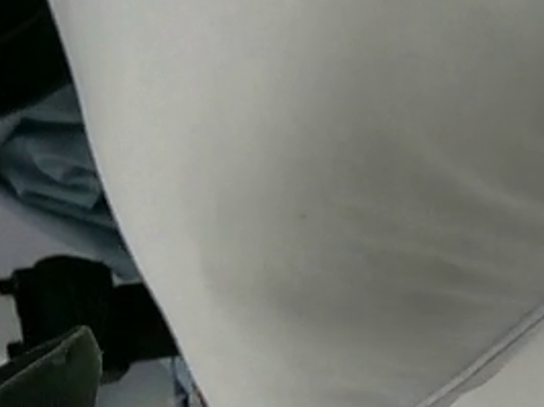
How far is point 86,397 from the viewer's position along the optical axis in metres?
0.145

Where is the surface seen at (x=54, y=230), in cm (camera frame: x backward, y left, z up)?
(-56.0, 14.5, -1.8)

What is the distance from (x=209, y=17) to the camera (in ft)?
0.523

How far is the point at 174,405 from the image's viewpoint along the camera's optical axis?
28.91 inches

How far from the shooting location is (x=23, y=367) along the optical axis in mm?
123

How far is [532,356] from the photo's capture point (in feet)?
1.128

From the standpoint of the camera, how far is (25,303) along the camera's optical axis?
22.19 inches

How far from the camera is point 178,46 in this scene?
16.6cm

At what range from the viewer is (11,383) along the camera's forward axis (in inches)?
4.59

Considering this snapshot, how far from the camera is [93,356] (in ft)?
0.495
